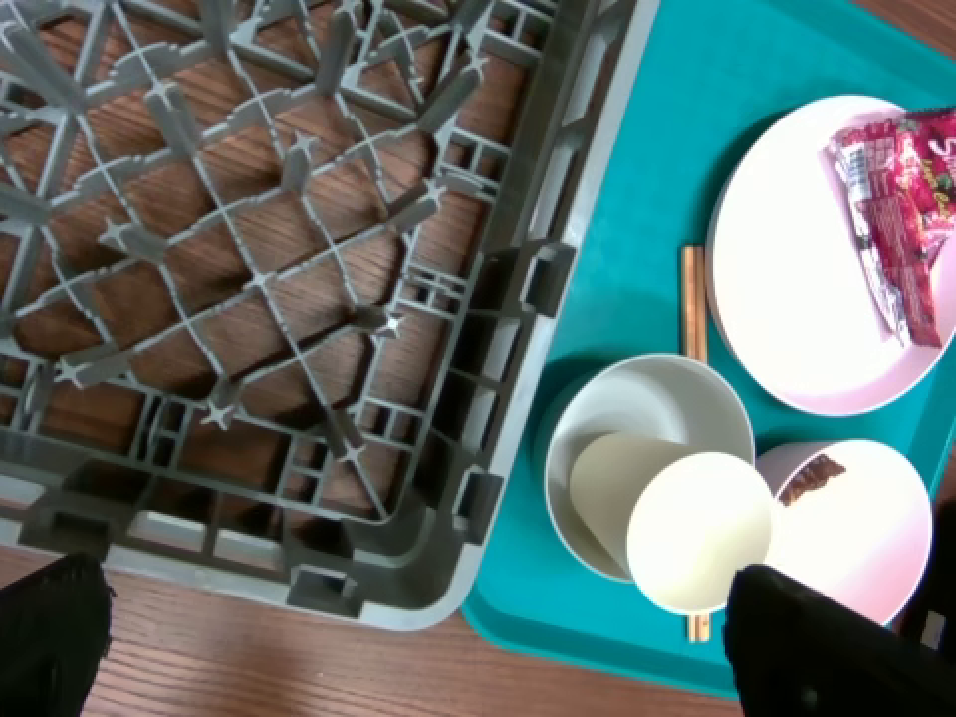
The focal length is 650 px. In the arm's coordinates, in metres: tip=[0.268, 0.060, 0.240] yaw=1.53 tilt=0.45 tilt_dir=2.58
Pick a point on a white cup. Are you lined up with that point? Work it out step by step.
White cup: at (672, 500)
Where the gripper would land: (310, 394)
Error right in the image ≈ 0.155 m
Error up in the image ≈ -0.042 m
Image right, in the arm's axes = (cos(yaw), sin(yaw)) = (cos(1.53), sin(1.53)) = (0.041, 0.999)
Image up, in the arm's axes = (-sin(yaw), cos(yaw)) = (-0.999, 0.041)
Move = error right × image right + error up × image up = 0.155 × (0.041, 0.999) + (-0.042) × (-0.999, 0.041) = (0.048, 0.153) m
Target = tip + move = (0.268, 0.060) + (0.048, 0.153) = (0.316, 0.213) m
Length of the move = √(0.048² + 0.153²) = 0.160 m
Lined up (within 0.02 m)? 0.160 ≥ 0.02, so no
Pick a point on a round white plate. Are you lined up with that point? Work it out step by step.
Round white plate: at (813, 345)
Where the gripper would land: (310, 394)
Error right in the image ≈ 0.305 m
Error up in the image ≈ 0.023 m
Image right, in the arm's axes = (cos(yaw), sin(yaw)) = (cos(1.53), sin(1.53)) = (0.041, 0.999)
Image up, in the arm's axes = (-sin(yaw), cos(yaw)) = (-0.999, 0.041)
Move = error right × image right + error up × image up = 0.305 × (0.041, 0.999) + 0.023 × (-0.999, 0.041) = (-0.010, 0.306) m
Target = tip + move = (0.268, 0.060) + (-0.010, 0.306) = (0.258, 0.366) m
Length of the move = √((-0.010)² + 0.306²) = 0.306 m
Lined up (within 0.02 m)? 0.306 ≥ 0.02, so no
